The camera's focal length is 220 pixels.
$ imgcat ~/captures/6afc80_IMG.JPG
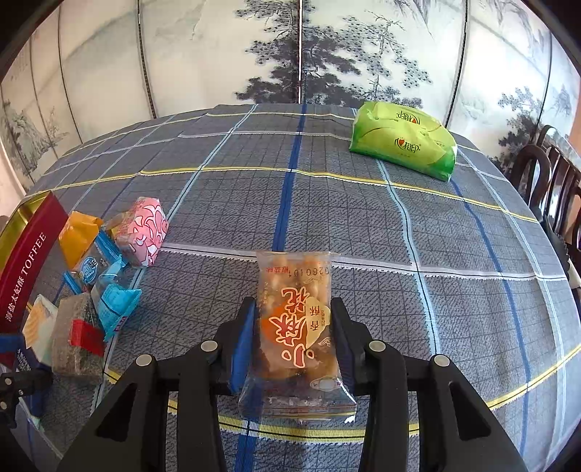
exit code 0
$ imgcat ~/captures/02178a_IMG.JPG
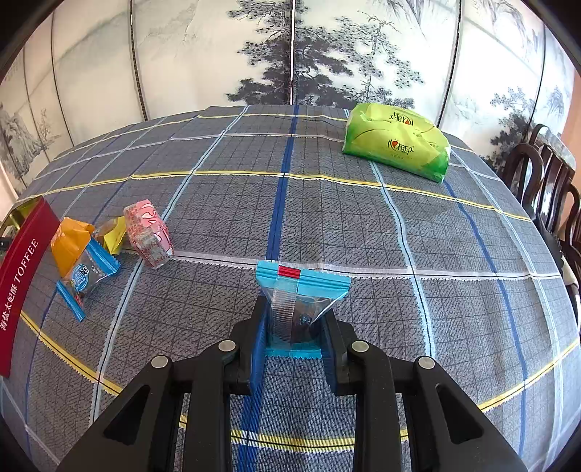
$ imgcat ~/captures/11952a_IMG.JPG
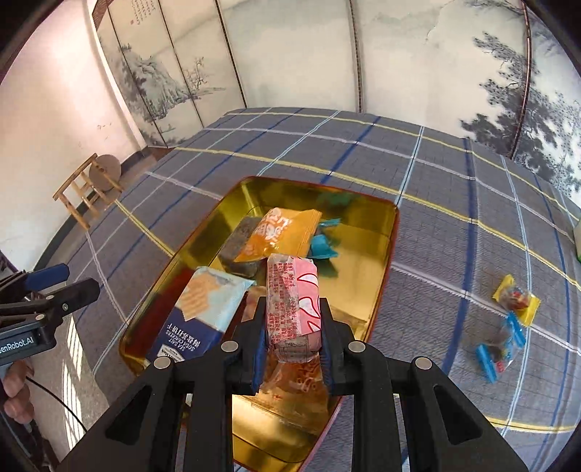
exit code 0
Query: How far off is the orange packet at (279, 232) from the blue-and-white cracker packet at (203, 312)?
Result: 9 cm.
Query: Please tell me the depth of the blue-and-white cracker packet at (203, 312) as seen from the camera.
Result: 17 cm.
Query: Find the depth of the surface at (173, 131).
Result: 128 cm.
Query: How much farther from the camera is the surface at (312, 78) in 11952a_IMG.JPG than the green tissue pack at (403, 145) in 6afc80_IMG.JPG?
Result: 37 cm.
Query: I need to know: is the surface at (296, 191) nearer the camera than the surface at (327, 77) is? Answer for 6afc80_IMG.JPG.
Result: Yep.
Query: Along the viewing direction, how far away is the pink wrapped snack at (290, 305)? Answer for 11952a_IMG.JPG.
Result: 10 cm.
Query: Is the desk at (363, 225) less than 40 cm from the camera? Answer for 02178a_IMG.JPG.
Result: Yep.
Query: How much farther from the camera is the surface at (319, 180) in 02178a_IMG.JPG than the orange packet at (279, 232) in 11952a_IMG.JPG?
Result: 3 cm.
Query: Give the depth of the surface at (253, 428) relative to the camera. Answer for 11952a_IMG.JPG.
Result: 13 cm.
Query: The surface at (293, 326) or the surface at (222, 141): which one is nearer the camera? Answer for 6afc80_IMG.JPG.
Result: The surface at (293, 326).
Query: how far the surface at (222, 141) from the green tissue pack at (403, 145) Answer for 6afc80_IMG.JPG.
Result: 24 cm.
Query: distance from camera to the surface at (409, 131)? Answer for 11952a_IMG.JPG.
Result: 38 cm.
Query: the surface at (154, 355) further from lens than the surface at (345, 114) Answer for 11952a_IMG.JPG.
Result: Nope.
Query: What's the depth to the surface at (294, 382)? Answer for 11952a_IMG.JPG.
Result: 13 cm.
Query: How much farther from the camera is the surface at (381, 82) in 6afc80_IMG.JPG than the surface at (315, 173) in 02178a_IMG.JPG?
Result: 24 cm.
